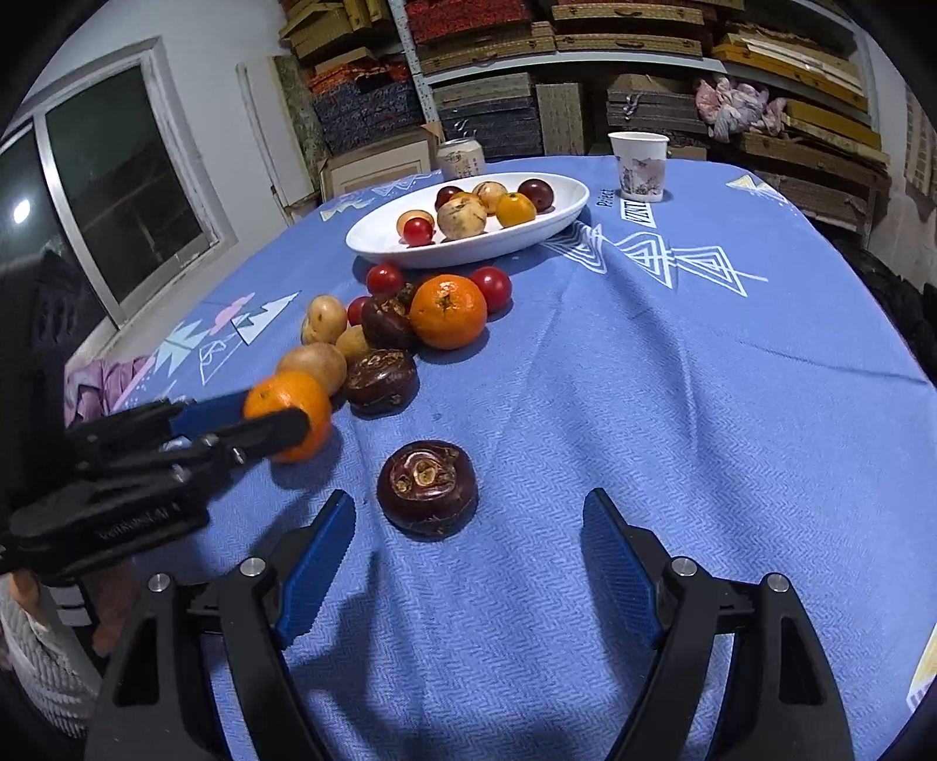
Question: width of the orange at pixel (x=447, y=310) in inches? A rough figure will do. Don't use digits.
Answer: two inches

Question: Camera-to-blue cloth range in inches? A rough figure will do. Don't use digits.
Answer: seven inches

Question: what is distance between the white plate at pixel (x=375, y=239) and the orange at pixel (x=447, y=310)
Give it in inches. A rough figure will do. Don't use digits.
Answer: nine inches

